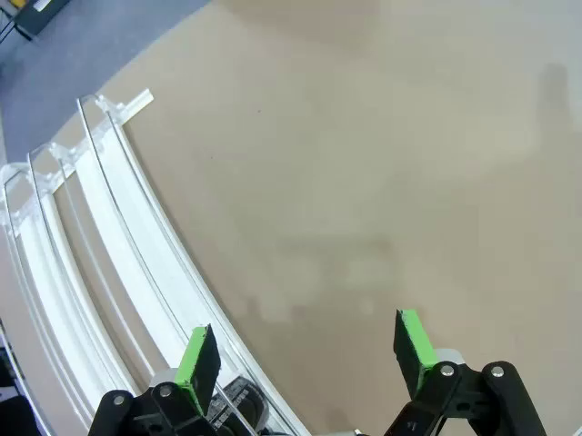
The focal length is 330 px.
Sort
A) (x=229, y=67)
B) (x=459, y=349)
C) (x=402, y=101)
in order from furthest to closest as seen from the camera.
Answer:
(x=229, y=67) > (x=402, y=101) > (x=459, y=349)

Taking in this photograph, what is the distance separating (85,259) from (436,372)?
0.306 meters

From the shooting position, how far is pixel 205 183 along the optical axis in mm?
265

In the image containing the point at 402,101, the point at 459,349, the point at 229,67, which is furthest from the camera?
the point at 229,67

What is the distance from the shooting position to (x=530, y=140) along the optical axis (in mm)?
234

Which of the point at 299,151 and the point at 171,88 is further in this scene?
the point at 171,88

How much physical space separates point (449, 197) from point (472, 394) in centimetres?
18.6

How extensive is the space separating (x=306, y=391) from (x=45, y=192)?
33.2 centimetres

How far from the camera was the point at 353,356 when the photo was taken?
0.234m

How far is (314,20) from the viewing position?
273 mm

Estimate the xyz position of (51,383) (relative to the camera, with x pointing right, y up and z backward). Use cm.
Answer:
(-27.2, -16.5, -26.4)

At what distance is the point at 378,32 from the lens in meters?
0.263

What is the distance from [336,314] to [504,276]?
0.458 feet

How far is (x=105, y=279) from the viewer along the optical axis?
0.869ft

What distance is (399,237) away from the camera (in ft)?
0.789

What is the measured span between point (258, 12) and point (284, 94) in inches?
4.45

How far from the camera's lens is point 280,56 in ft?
0.891

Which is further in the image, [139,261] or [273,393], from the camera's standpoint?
[139,261]

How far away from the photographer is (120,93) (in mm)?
291

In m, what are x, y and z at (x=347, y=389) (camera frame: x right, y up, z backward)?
(0.039, -0.118, -0.231)

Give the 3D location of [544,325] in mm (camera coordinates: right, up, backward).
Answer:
(208, -77, -215)

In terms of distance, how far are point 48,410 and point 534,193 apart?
547mm

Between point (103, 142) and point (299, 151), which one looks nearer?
point (299, 151)
